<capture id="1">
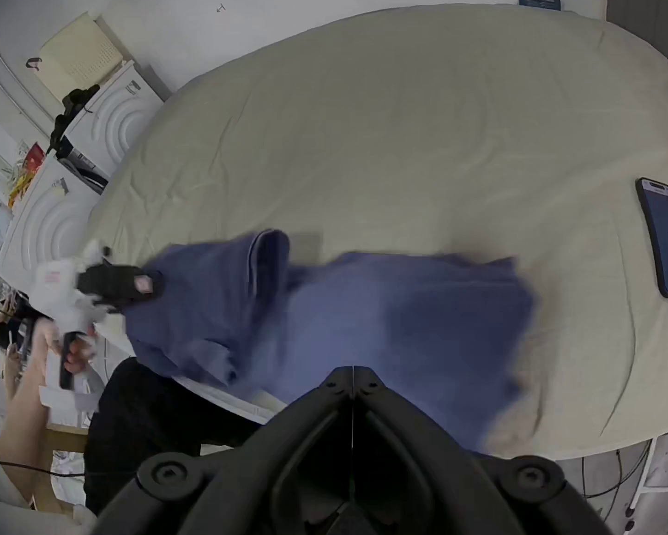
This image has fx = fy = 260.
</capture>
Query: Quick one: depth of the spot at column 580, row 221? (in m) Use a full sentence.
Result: The distance between the camera and the spot at column 580, row 221 comes out to 0.180 m.
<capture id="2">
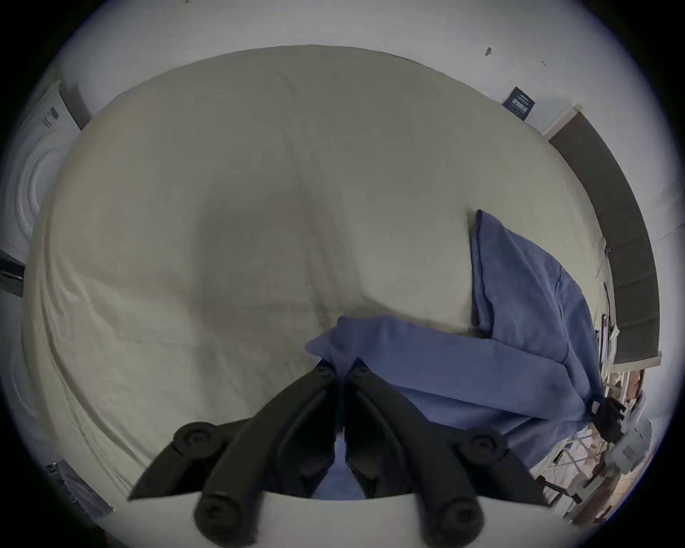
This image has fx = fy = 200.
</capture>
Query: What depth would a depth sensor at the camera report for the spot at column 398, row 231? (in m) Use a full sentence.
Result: In camera coordinates, the spot at column 398, row 231 has a depth of 0.167 m.
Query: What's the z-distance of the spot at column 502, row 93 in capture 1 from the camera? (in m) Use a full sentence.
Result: In camera coordinates, the spot at column 502, row 93 in capture 1 has a depth of 0.272 m.
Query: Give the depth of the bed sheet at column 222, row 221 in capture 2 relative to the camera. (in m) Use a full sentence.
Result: From the lens, the bed sheet at column 222, row 221 in capture 2 is about 0.142 m away.
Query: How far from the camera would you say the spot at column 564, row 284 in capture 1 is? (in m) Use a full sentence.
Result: The spot at column 564, row 284 in capture 1 is at a depth of 0.172 m.
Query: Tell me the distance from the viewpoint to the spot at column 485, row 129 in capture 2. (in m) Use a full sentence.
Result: The distance from the camera to the spot at column 485, row 129 in capture 2 is 0.281 m.
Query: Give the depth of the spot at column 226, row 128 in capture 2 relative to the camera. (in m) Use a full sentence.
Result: The spot at column 226, row 128 in capture 2 is at a depth of 0.168 m.
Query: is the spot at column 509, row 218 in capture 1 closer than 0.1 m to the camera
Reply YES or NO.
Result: NO
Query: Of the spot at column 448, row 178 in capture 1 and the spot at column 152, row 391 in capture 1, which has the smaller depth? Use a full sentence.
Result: From the camera's viewpoint, the closer of the spot at column 448, row 178 in capture 1 and the spot at column 152, row 391 in capture 1 is the spot at column 448, row 178 in capture 1.
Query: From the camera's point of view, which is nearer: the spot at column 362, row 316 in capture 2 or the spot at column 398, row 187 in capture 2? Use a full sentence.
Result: Comparing the spot at column 362, row 316 in capture 2 and the spot at column 398, row 187 in capture 2, the smaller distance from the camera belongs to the spot at column 362, row 316 in capture 2.
